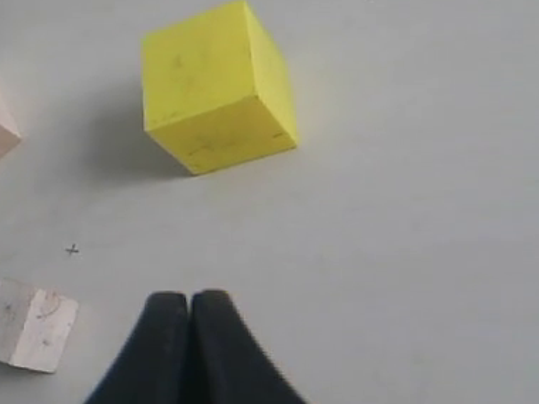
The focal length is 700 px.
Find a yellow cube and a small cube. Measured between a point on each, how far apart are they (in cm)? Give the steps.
Yellow cube: at (216, 84), depth ≈ 33.7 cm
Small cube: at (20, 325), depth ≈ 35.7 cm
Offset across the image ≈ 15.6 cm
Depth offset = 35.7 - 33.7 = 2.0 cm
Distance = sqrt(offset across the image^2 + depth offset^2) = sqrt(15.6^2 + 2.0^2) = 15.7 cm
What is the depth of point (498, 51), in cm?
34.1
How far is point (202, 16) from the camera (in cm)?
36.0
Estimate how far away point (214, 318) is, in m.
0.103
